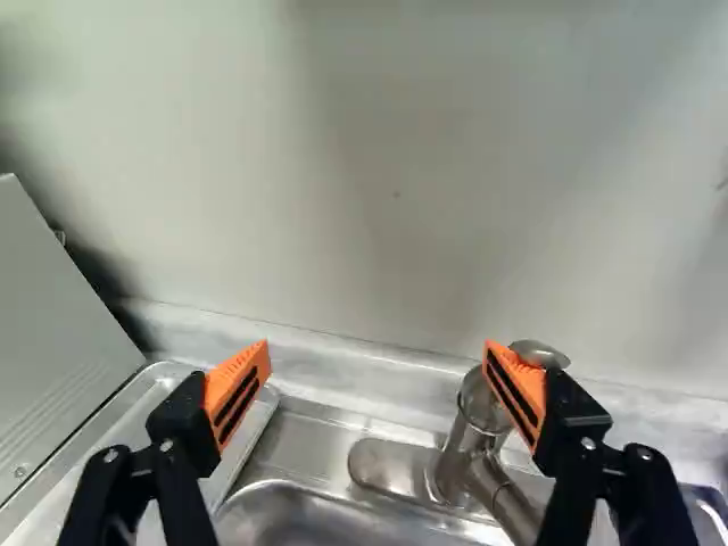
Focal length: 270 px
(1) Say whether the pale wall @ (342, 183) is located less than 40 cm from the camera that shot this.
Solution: Yep.
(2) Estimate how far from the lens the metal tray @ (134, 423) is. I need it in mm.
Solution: Roughly 376 mm from the viewpoint.
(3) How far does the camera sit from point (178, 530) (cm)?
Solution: Point (178, 530) sits about 7.8 cm away.
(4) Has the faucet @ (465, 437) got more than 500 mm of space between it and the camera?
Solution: Nope.
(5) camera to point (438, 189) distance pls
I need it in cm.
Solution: It's about 24.1 cm away.
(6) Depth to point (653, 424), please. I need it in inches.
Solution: I'd say 11.9 in.
